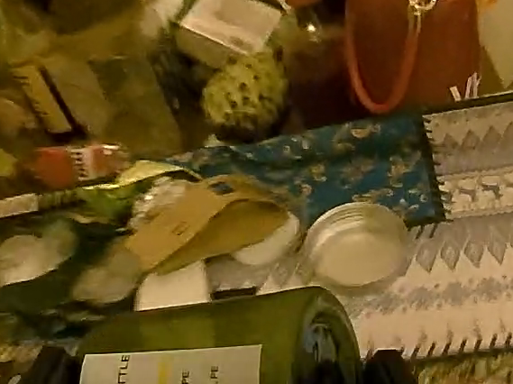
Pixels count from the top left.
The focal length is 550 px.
If a line-scan sensor read this frame column by column starting from the left edge, which would it capture first, the red flask or the brown paper tag near (205, 226)?
[A] the red flask [B] the brown paper tag
B
In OpenGL-style texture coordinates with v = 0 at the bottom of the image, which has the smaller v, the red flask or the brown paper tag near (205, 226)?
[A] the red flask [B] the brown paper tag
B
If this photo were rotated 180 degrees, which side of the brown paper tag near (205, 226) would the red flask be on: left or right?
[A] left [B] right
A
